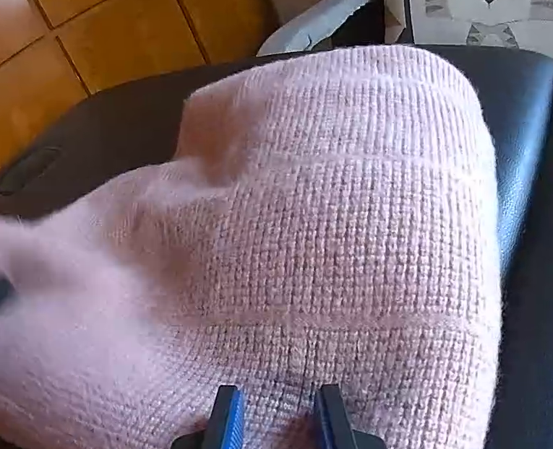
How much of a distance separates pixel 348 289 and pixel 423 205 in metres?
0.04

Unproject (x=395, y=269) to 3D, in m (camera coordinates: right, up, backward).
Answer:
(0.036, -0.013, -0.132)

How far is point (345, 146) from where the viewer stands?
16.6cm

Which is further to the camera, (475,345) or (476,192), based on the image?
(476,192)

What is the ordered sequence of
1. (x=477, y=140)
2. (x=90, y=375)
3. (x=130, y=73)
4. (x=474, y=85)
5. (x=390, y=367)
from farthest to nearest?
(x=130, y=73), (x=474, y=85), (x=477, y=140), (x=90, y=375), (x=390, y=367)

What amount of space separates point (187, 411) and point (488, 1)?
0.83m

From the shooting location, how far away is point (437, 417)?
0.10m

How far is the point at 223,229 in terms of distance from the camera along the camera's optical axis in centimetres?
16.6

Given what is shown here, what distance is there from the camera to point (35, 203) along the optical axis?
51.9 centimetres

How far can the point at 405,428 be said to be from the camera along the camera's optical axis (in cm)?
10.5

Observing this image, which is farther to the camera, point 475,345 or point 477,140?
point 477,140

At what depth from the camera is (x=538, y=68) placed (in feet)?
1.12

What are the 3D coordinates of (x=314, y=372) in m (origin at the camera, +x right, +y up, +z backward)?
(0.011, -0.043, -0.124)

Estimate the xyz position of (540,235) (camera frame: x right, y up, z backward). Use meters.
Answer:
(0.150, -0.002, -0.222)

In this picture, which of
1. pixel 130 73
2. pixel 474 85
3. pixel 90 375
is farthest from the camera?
pixel 130 73

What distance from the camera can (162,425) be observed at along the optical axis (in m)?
0.12

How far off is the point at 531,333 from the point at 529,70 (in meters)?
0.27

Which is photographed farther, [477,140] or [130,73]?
[130,73]

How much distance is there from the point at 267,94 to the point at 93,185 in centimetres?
33.0

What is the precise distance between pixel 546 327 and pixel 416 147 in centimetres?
11.1

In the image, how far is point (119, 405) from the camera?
0.415 feet

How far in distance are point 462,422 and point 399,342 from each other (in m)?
0.03

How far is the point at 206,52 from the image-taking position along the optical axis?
1241 millimetres
